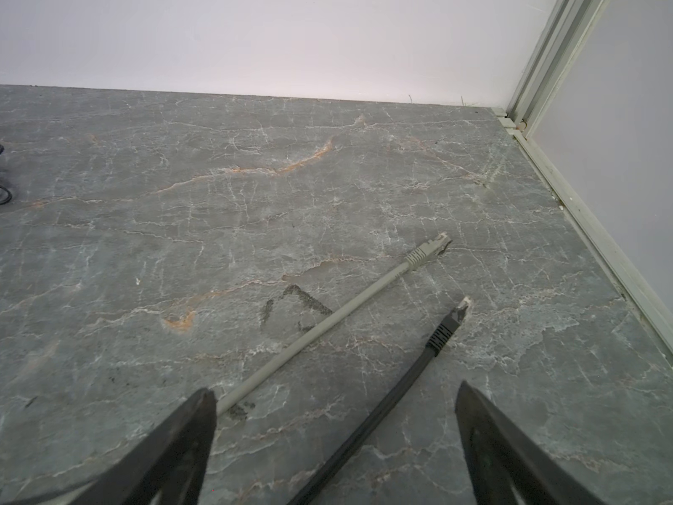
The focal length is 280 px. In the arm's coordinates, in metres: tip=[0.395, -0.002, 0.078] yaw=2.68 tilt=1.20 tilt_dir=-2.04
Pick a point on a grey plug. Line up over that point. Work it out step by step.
Grey plug: pixel (430, 248)
Spot straight below the gripper: (331, 443)
Error right in the picture ~ 0.074 m
Error up in the picture ~ 0.113 m
Picture right, in the arm's axes = (cos(yaw), sin(yaw)) = (cos(2.68), sin(2.68)) = (-0.895, 0.445)
Picture up, in the arm's axes = (-sin(yaw), cos(yaw)) = (-0.445, -0.895)
Move = error right * picture right + error up * picture up = 0.074 * (-0.895, 0.445) + 0.113 * (-0.445, -0.895) = (-0.117, -0.068) m
Goal = tip + move = (0.395, -0.002) + (-0.117, -0.068) = (0.278, -0.070) m
Length of the move = sqrt((-0.117)**2 + (-0.068)**2) = 0.135 m
Lined up before the move (within 0.02 m)? 0.135 >= 0.02, so no
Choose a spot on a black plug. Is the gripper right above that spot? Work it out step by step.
Black plug: pixel (450, 321)
Spot straight below the gripper: (331, 443)
Error right in the picture ~ 0.073 m
Error up in the picture ~ 0.058 m
Picture right, in the arm's axes = (cos(yaw), sin(yaw)) = (cos(2.68), sin(2.68)) = (-0.895, 0.445)
Picture up, in the arm's axes = (-sin(yaw), cos(yaw)) = (-0.445, -0.895)
Move = error right * picture right + error up * picture up = 0.073 * (-0.895, 0.445) + 0.058 * (-0.445, -0.895) = (-0.091, -0.019) m
Goal = tip + move = (0.395, -0.002) + (-0.091, -0.019) = (0.304, -0.021) m
Length of the move = sqrt((-0.091)**2 + (-0.019)**2) = 0.093 m
Lined up (within 0.02 m)? 0.093 >= 0.02, so no
